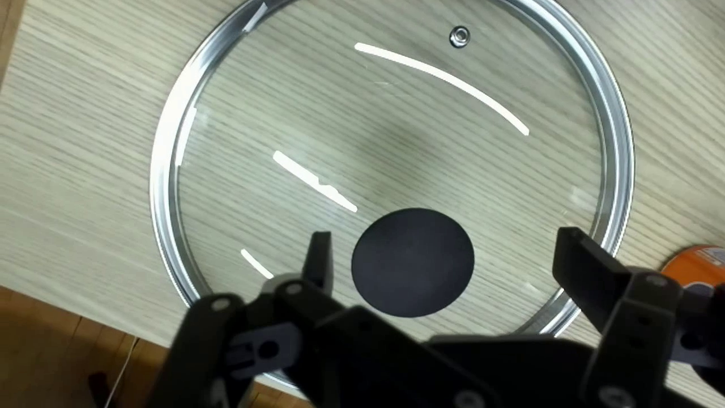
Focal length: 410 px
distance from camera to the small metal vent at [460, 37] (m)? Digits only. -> 0.220
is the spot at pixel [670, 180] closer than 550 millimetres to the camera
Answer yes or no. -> yes
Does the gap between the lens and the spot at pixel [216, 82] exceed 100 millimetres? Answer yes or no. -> yes
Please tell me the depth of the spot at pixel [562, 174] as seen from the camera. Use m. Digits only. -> 0.251
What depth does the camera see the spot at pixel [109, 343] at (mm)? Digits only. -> 1118
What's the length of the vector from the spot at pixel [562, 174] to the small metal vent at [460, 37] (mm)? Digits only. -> 104
